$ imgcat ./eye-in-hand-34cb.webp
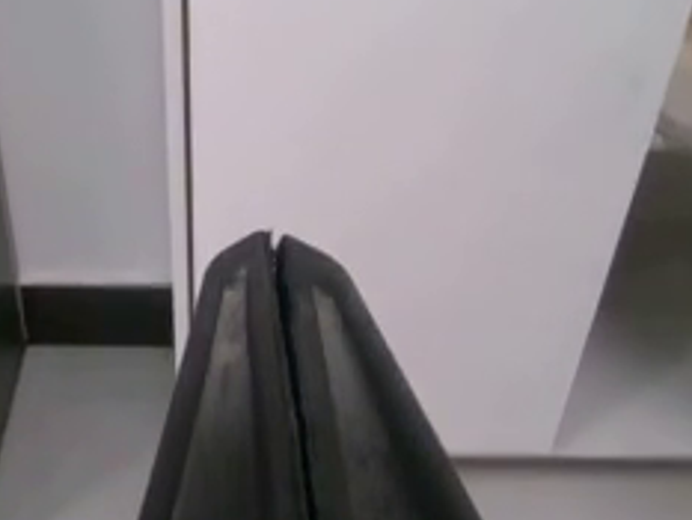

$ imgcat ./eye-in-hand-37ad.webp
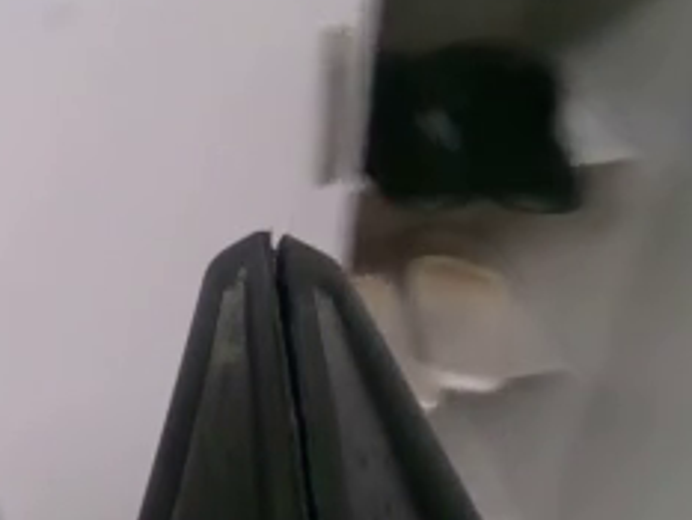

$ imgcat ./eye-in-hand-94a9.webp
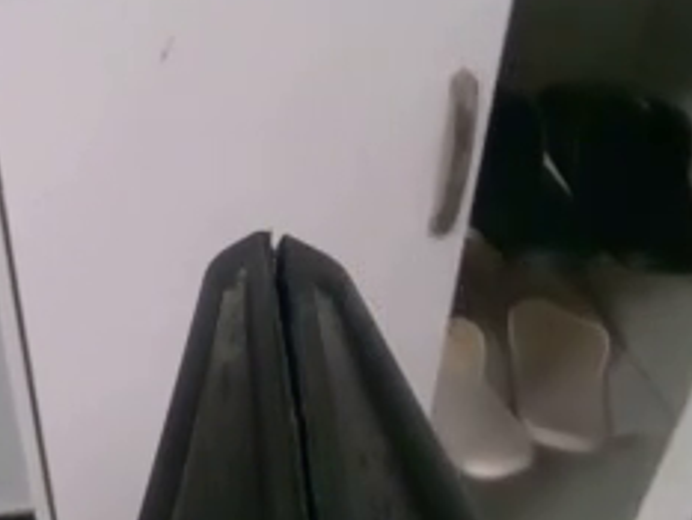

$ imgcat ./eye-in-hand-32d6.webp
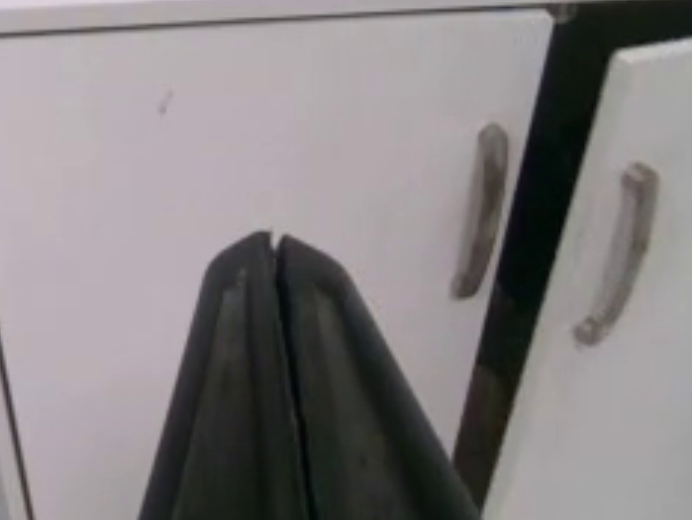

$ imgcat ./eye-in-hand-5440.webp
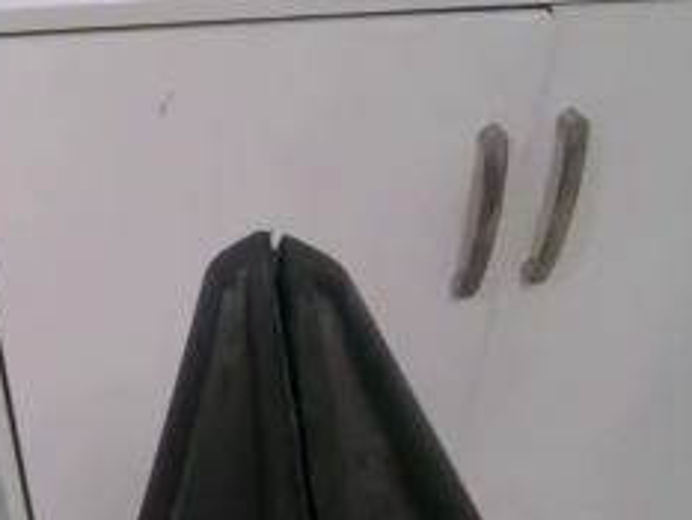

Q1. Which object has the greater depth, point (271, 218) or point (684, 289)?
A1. point (684, 289)

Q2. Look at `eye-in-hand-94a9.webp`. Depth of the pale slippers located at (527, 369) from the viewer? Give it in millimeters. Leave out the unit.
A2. 782

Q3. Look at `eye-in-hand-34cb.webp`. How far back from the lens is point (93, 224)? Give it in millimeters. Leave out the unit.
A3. 817

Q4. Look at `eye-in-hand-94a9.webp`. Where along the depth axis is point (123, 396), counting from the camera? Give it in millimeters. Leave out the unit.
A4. 517

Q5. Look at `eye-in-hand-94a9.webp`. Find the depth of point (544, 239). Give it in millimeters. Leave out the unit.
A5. 577

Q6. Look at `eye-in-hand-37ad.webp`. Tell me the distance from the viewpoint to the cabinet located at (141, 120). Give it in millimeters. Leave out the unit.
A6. 468

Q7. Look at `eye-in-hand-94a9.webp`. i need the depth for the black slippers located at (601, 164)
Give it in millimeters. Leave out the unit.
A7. 638

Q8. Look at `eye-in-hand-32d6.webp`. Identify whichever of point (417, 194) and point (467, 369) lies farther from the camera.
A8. point (467, 369)

